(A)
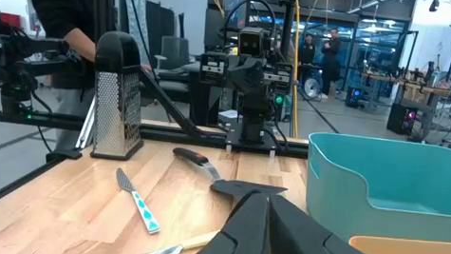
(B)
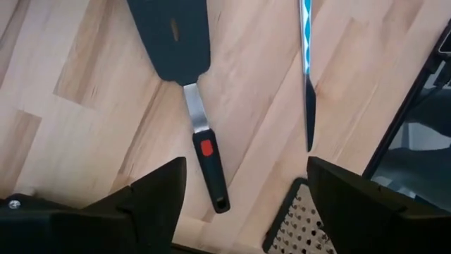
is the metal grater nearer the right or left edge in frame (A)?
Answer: left
